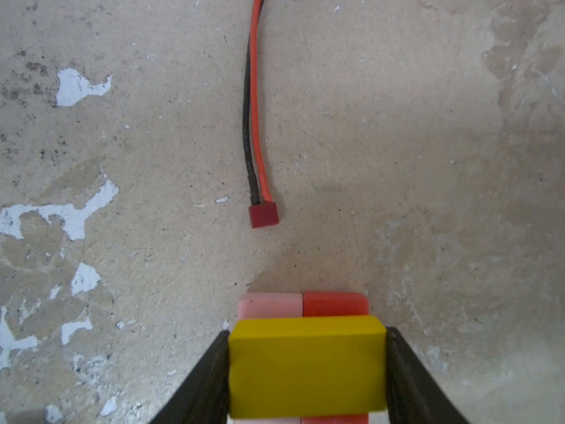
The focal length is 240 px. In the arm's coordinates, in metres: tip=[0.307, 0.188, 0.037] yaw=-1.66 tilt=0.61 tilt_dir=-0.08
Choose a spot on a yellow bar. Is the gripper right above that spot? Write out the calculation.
Yellow bar: at (306, 366)
Going straight down, the gripper lands at: (300, 346)
Offset right in the picture ≈ 0.002 m
Offset up in the picture ≈ -0.002 m
Picture right, in the arm's axes = (cos(yaw), sin(yaw)) = (cos(-1.66), sin(-1.66)) = (-0.089, -0.996)
Picture up, in the arm's axes = (-sin(yaw), cos(yaw)) = (0.996, -0.089)
Move = offset right * picture right + offset up * picture up = 0.002 * (-0.089, -0.996) + (-0.002) * (0.996, -0.089) = (-0.002, -0.002) m
Goal = tip + move = (0.307, 0.188) + (-0.002, -0.002) = (0.305, 0.186) m
Distance to move = sqrt((-0.002)^2 + (-0.002)^2) = 0.003 m
Lined up (within 0.02 m)? 0.003 < 0.02, so yes
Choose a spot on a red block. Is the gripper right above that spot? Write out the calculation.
Red block: at (333, 303)
Going straight down, the gripper lands at: (300, 346)
Offset right in the picture ≈ 0.015 m
Offset up in the picture ≈ 0.012 m
Picture right, in the arm's axes = (cos(yaw), sin(yaw)) = (cos(-1.66), sin(-1.66)) = (-0.089, -0.996)
Picture up, in the arm's axes = (-sin(yaw), cos(yaw)) = (0.996, -0.089)
Move = offset right * picture right + offset up * picture up = 0.015 * (-0.089, -0.996) + 0.012 * (0.996, -0.089) = (0.011, -0.016) m
Goal = tip + move = (0.307, 0.188) + (0.011, -0.016) = (0.318, 0.172) m
Distance to move = sqrt(0.011^2 + (-0.016)^2) = 0.019 m
Lined up (within 0.02 m)? 0.019 < 0.02, so yes
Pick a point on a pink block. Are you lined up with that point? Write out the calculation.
Pink block: at (269, 305)
Going straight down, the gripper lands at: (300, 346)
Offset right in the picture ≈ -0.014 m
Offset up in the picture ≈ 0.012 m
Picture right, in the arm's axes = (cos(yaw), sin(yaw)) = (cos(-1.66), sin(-1.66)) = (-0.089, -0.996)
Picture up, in the arm's axes = (-sin(yaw), cos(yaw)) = (0.996, -0.089)
Move = offset right * picture right + offset up * picture up = -0.014 * (-0.089, -0.996) + 0.012 * (0.996, -0.089) = (0.013, 0.013) m
Goal = tip + move = (0.307, 0.188) + (0.013, 0.013) = (0.320, 0.201) m
Distance to move = sqrt(0.013^2 + 0.013^2) = 0.018 m
Lined up (within 0.02 m)? 0.018 < 0.02, so yes
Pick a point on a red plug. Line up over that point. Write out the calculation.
Red plug: at (263, 214)
Going straight down, the gripper lands at: (300, 346)
Offset right in the picture ≈ -0.019 m
Offset up in the picture ≈ 0.051 m
Picture right, in the arm's axes = (cos(yaw), sin(yaw)) = (cos(-1.66), sin(-1.66)) = (-0.089, -0.996)
Picture up, in the arm's axes = (-sin(yaw), cos(yaw)) = (0.996, -0.089)
Move = offset right * picture right + offset up * picture up = -0.019 * (-0.089, -0.996) + 0.051 * (0.996, -0.089) = (0.052, 0.014) m
Goal = tip + move = (0.307, 0.188) + (0.052, 0.014) = (0.359, 0.202) m
Distance to move = sqrt(0.052^2 + 0.014^2) = 0.054 m
Lined up before moving (within 0.02 m)? 0.054 >= 0.02, so no
